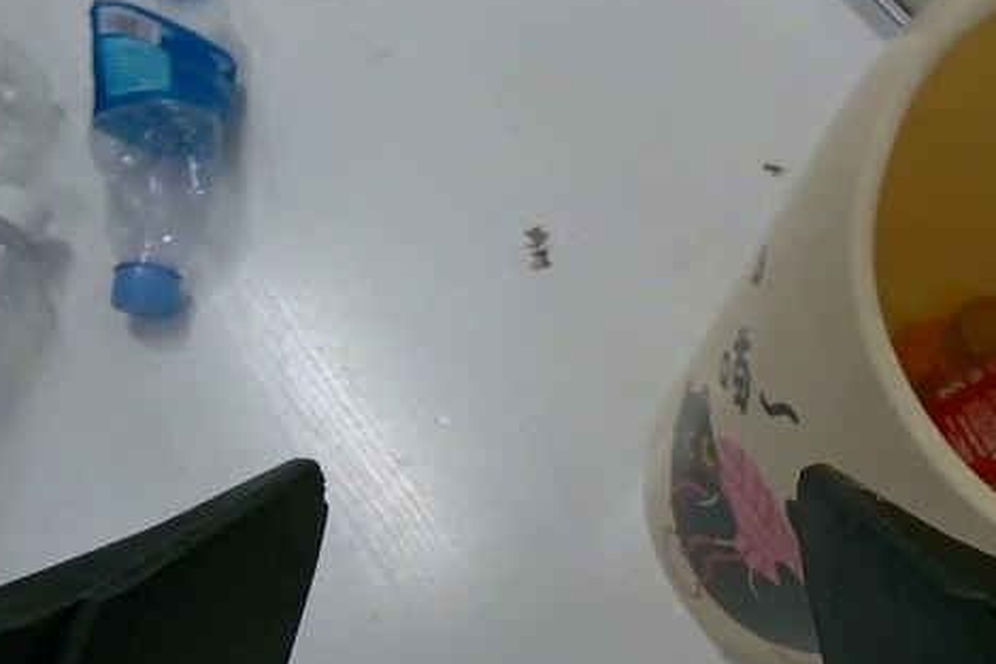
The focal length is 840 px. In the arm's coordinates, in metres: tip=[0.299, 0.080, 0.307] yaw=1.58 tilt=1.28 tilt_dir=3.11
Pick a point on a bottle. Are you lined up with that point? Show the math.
Bottle: pixel (167, 73)
Where the gripper would land if lowered vertically: (495, 641)
Gap right in the image ≈ -0.196 m
Gap up in the image ≈ 0.287 m
Image right, in the arm's axes = (cos(yaw), sin(yaw)) = (cos(1.58), sin(1.58)) = (-0.009, 1.000)
Image up, in the arm's axes = (-sin(yaw), cos(yaw)) = (-1.000, -0.009)
Move = gap right * image right + gap up * image up = -0.196 * (-0.009, 1.000) + 0.287 * (-1.000, -0.009) = (-0.285, -0.199) m
Goal = tip + move = (0.299, 0.080) + (-0.285, -0.199) = (0.014, -0.119) m
Length of the move = sqrt((-0.285)^2 + (-0.199)^2) = 0.348 m
Lined up (within 0.02 m)? 0.348 >= 0.02, so no
